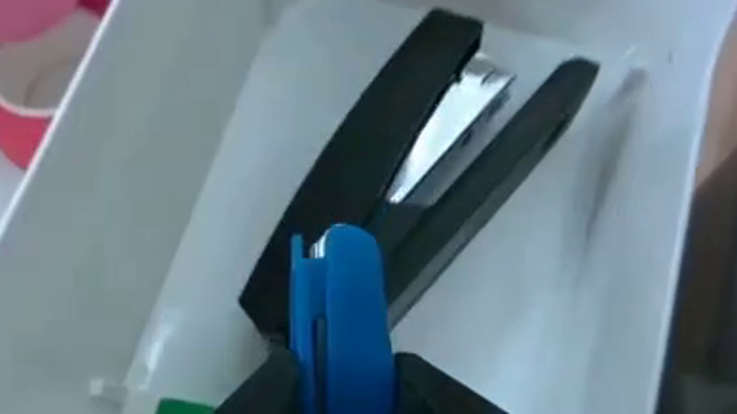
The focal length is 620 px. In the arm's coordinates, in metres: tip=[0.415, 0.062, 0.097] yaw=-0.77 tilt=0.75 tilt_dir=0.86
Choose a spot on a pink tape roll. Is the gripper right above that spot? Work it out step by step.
Pink tape roll: pixel (12, 76)
Going straight down, the gripper lands at: (347, 379)
Gap right in the image ≈ -0.107 m
Gap up in the image ≈ 0.118 m
Image right, in the arm's axes = (cos(yaw), sin(yaw)) = (cos(-0.77), sin(-0.77)) = (0.718, -0.696)
Image up, in the arm's axes = (-sin(yaw), cos(yaw)) = (0.696, 0.718)
Move = gap right * image right + gap up * image up = -0.107 * (0.718, -0.696) + 0.118 * (0.696, 0.718) = (0.005, 0.159) m
New position = tip + move = (0.415, 0.062) + (0.005, 0.159) = (0.420, 0.221) m
Length of the move = sqrt(0.005^2 + 0.159^2) = 0.159 m
Lined up (within 0.02 m)? 0.159 >= 0.02, so no
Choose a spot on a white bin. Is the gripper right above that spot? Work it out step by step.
White bin: pixel (266, 10)
Going straight down, the gripper lands at: (347, 379)
Gap right in the image ≈ -0.023 m
Gap up in the image ≈ 0.164 m
Image right, in the arm's axes = (cos(yaw), sin(yaw)) = (cos(-0.77), sin(-0.77)) = (0.718, -0.696)
Image up, in the arm's axes = (-sin(yaw), cos(yaw)) = (0.696, 0.718)
Move = gap right * image right + gap up * image up = -0.023 * (0.718, -0.696) + 0.164 * (0.696, 0.718) = (0.098, 0.134) m
New position = tip + move = (0.415, 0.062) + (0.098, 0.134) = (0.513, 0.196) m
Length of the move = sqrt(0.098^2 + 0.134^2) = 0.166 m
Lined up (within 0.02 m)? 0.166 >= 0.02, so no
